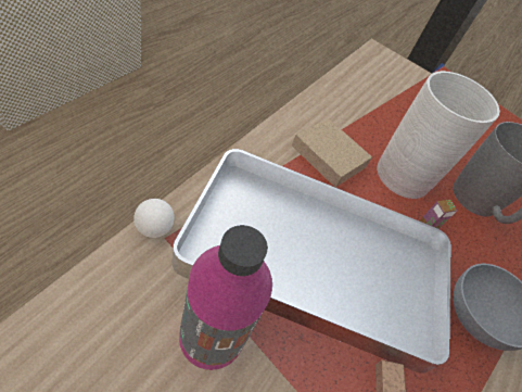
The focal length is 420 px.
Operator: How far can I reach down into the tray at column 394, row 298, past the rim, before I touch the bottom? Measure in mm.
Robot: Approximately 27 mm.
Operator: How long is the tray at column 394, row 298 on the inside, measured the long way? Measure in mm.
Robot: Approximately 278 mm.
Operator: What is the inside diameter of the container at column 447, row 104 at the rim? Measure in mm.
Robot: Approximately 83 mm.
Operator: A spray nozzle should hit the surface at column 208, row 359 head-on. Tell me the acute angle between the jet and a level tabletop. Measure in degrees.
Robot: Approximately 0 deg.
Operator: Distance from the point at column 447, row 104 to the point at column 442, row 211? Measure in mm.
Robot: Approximately 143 mm.
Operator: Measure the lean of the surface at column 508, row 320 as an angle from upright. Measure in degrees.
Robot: Approximately 48 deg.
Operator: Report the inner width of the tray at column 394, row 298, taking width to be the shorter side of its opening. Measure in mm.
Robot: Approximately 157 mm.
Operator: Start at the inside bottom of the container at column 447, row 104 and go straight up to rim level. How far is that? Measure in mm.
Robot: Approximately 142 mm.
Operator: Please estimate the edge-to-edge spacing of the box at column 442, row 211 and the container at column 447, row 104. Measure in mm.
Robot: Approximately 36 mm.
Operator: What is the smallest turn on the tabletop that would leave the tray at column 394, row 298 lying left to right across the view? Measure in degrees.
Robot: Approximately 19 deg.
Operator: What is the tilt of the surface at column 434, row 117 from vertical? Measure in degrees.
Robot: Approximately 0 deg.
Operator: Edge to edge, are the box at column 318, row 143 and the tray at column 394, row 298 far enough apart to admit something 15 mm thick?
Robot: Yes.
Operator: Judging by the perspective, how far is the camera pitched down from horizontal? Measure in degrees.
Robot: Approximately 51 deg.
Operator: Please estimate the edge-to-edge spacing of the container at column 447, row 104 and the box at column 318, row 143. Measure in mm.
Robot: Approximately 16 mm.
